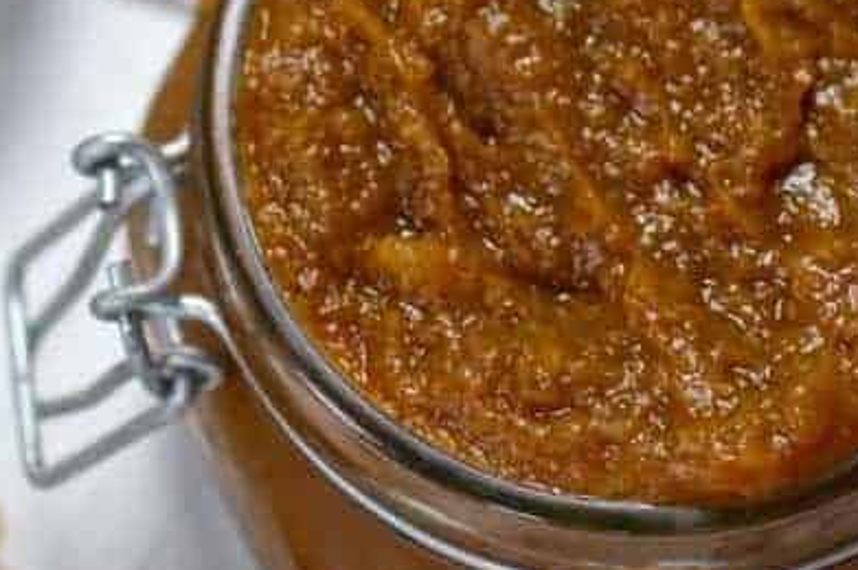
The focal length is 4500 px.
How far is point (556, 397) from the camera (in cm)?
50.4
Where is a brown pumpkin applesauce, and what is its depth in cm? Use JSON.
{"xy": [646, 117], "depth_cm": 51.9}
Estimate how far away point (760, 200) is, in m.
0.514
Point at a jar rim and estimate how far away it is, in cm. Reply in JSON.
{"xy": [637, 511], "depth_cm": 49.5}
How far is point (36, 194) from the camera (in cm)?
61.8
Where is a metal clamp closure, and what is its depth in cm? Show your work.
Location: (110, 305)
Edges: (80, 472), (137, 139)
Size in pixels = √((137 - 80)² + (472 - 139)²) = 338 px
Actual size ≈ 4.1 cm
Distance from the camera = focal length · actual size / size in pixels = 4500 · 4.1 / 338 = 54.6 cm
